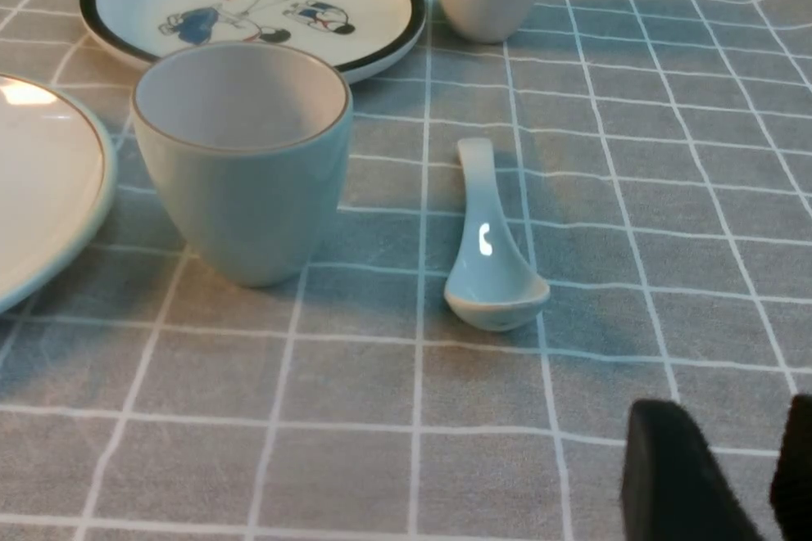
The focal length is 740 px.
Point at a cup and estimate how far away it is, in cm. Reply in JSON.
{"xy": [241, 104], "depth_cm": 29.5}
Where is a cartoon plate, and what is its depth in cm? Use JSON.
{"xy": [332, 3], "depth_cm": 46.9}
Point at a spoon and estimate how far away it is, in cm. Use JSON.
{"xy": [488, 277], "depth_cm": 30.3}
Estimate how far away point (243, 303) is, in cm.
29.2
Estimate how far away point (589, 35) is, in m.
0.490
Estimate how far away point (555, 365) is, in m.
0.286
